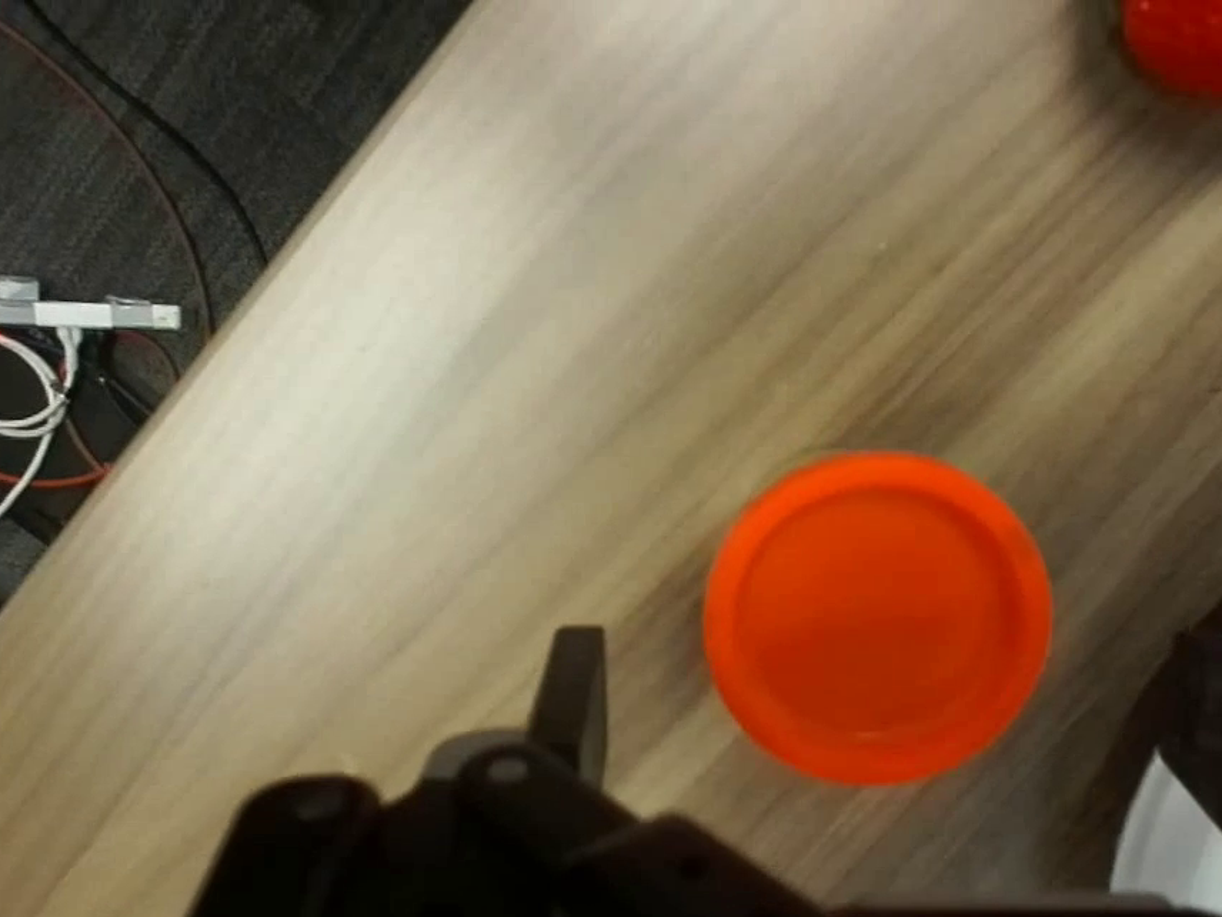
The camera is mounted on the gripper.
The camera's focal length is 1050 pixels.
[request] To grasp the orange lid at 831,570, what opening width is needed? Measure in centimeters.
[reply] about 5.1 cm
[request] How far away from the viewer does the orange lid at 831,570 sit? Measure in centimeters.
[reply] about 15.6 cm
